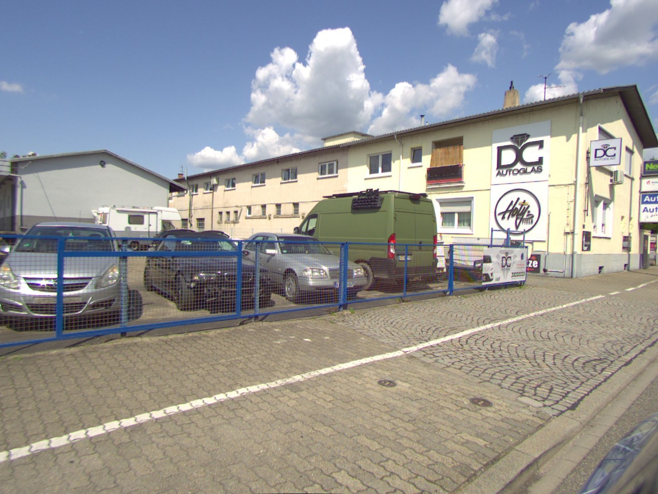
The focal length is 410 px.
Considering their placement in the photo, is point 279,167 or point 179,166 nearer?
point 279,167

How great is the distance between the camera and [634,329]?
742 cm

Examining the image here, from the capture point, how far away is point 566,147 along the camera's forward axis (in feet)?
58.6

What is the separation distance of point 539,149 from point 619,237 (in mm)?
6662

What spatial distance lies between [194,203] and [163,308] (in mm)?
37702

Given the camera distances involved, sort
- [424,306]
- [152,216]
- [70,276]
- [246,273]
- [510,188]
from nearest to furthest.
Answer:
[70,276]
[246,273]
[424,306]
[510,188]
[152,216]

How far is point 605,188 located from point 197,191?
34.8 metres

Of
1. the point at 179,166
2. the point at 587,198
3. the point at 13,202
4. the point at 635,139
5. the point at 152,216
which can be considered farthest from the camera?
the point at 179,166

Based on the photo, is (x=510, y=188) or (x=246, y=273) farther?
(x=510, y=188)

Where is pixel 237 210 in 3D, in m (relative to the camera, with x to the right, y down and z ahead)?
(-8.32, -3.16, 36.52)

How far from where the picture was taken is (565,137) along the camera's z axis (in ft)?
58.8

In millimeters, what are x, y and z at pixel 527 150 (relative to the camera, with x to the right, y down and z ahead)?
(8823, -4161, 18920)

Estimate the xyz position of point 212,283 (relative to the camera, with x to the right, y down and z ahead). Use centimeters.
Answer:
(-202, 61, 693)

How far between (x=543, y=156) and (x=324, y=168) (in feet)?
52.7

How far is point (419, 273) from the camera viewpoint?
9563mm

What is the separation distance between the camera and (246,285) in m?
7.28

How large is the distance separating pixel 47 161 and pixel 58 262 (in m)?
28.4

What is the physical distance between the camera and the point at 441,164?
2176cm

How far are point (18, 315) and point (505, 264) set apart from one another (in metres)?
11.8

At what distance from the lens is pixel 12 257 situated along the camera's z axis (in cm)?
544

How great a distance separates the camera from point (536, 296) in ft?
35.9

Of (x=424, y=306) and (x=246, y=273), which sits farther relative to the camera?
(x=424, y=306)

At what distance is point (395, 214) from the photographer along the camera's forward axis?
10.3 metres
